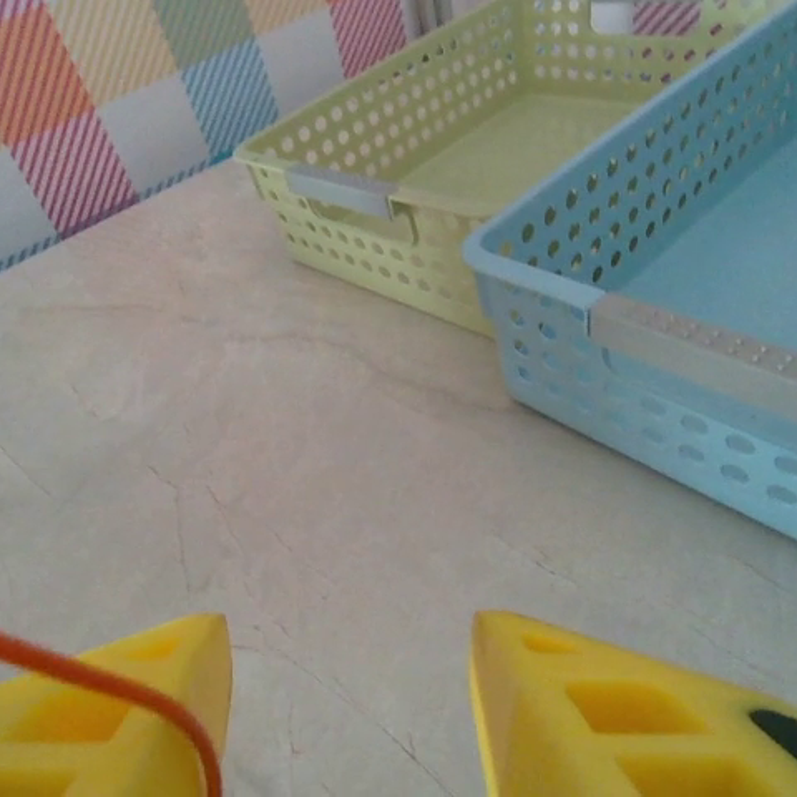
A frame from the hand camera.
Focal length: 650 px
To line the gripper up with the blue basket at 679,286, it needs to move 7 inches right.
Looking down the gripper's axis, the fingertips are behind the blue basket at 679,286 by 10 inches.
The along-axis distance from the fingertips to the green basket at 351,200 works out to 10 inches.
